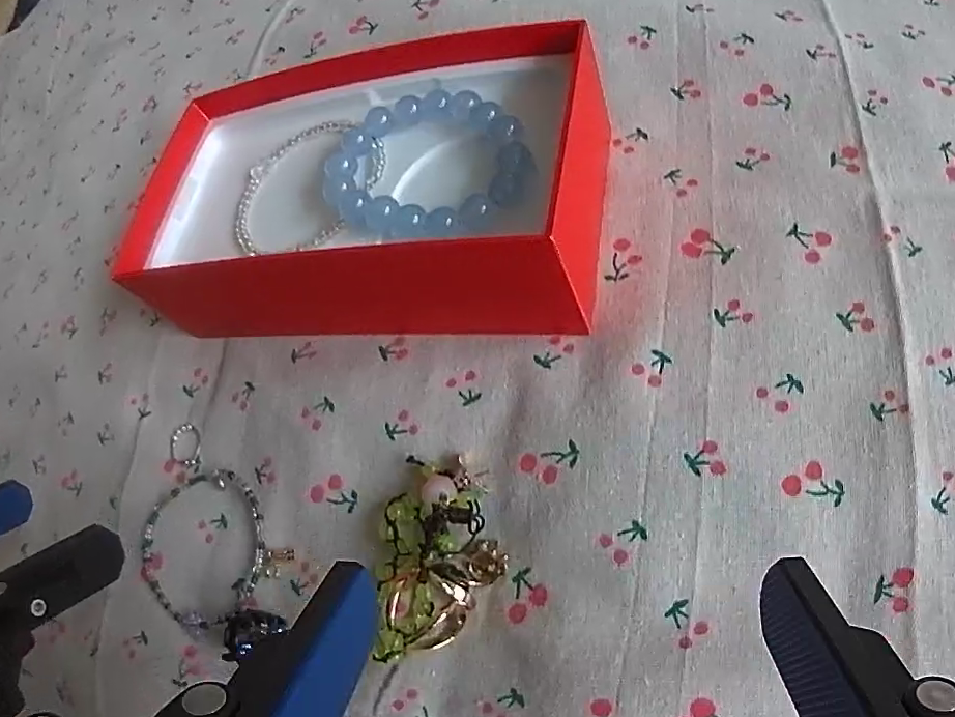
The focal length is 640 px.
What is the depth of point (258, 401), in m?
0.22
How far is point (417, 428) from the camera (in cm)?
20.6
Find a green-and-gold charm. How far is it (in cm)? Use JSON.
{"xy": [434, 566], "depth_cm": 18.2}
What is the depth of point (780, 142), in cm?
21.6
